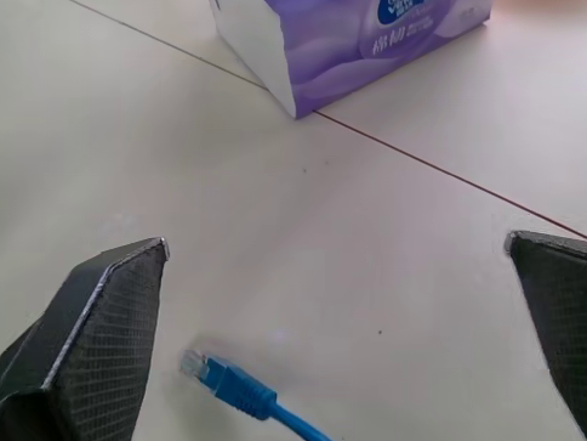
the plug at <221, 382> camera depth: 164 millimetres.
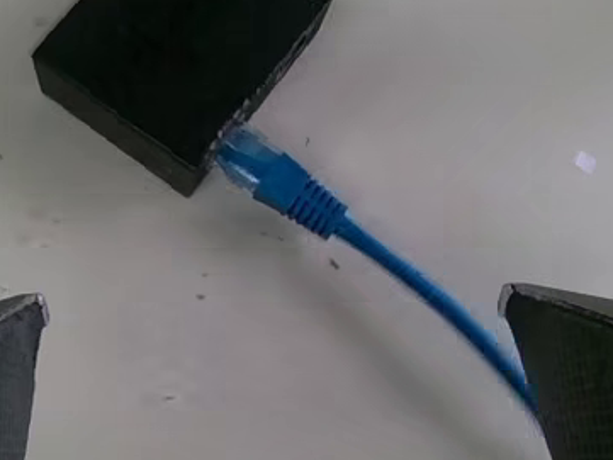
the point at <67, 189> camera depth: 152 millimetres.
